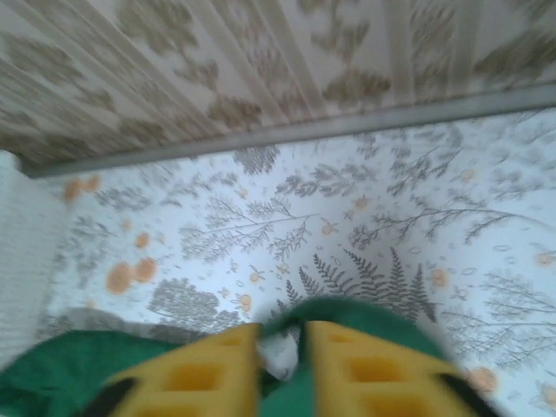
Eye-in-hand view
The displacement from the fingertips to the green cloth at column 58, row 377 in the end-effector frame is 9.3in left, 9.5in down and 7.0in forward.
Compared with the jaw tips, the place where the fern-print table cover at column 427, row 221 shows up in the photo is higher.
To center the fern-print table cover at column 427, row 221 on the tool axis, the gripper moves 5.2in right and 2.7in down.
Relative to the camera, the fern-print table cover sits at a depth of 11.9in.
